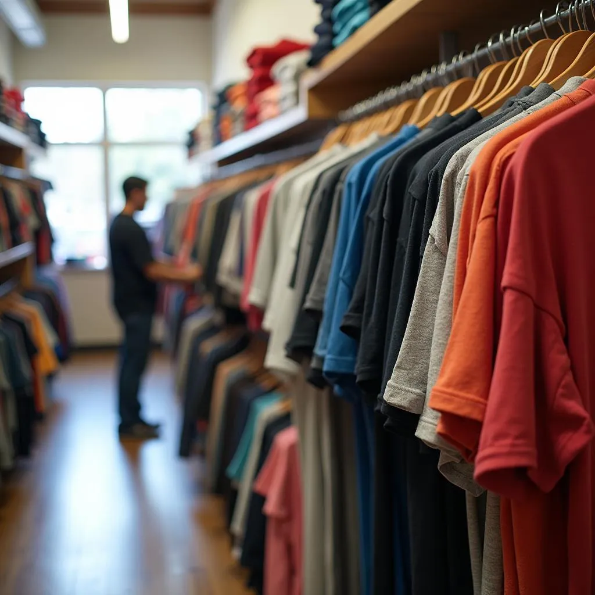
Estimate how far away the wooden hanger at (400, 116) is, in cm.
194.2
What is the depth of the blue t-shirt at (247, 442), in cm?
323.6
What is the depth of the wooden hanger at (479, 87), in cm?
157.9
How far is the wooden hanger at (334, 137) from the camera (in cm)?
241.0
